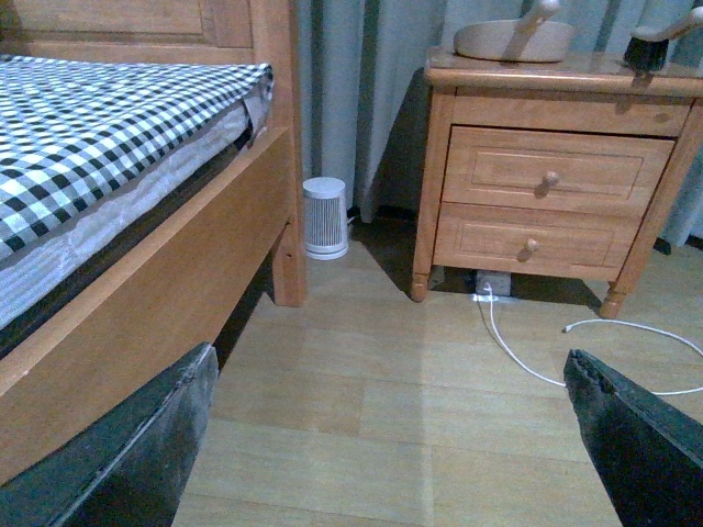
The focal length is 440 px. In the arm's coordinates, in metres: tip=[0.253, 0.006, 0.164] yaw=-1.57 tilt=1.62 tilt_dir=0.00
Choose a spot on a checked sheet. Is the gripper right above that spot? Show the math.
Checked sheet: pixel (98, 122)
Going straight down, the gripper lands: below the image
Error right in the image ≈ -0.223 m
Error up in the image ≈ 0.303 m
Image right, in the arm's axes = (cos(yaw), sin(yaw)) = (cos(-1.57), sin(-1.57)) = (0.001, -1.000)
Image up, in the arm's axes = (-sin(yaw), cos(yaw)) = (1.000, 0.001)
Move = error right × image right + error up × image up = -0.223 × (0.001, -1.000) + 0.303 × (1.000, 0.001) = (0.303, 0.223) m
Goal = tip + move = (0.253, 0.006) + (0.303, 0.223) = (0.556, 0.229) m
Length of the move = √(0.303² + 0.223²) = 0.376 m
Lined up (within 0.02 m)? 0.376 ≥ 0.02, so no
